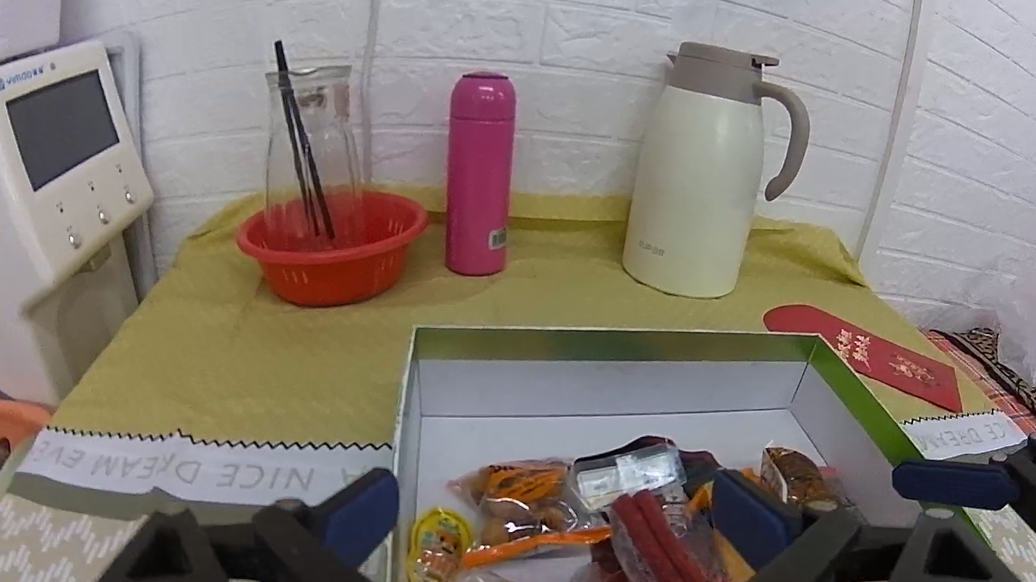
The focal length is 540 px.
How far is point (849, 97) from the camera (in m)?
0.57
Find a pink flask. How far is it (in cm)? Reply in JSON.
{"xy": [478, 176], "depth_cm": 48.5}
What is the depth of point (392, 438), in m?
0.32
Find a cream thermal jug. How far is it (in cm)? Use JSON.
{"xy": [699, 176], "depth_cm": 49.1}
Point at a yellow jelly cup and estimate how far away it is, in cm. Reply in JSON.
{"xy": [438, 539], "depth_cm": 23.4}
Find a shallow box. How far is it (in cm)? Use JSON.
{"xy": [858, 398], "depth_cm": 31.1}
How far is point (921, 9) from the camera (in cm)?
49.6
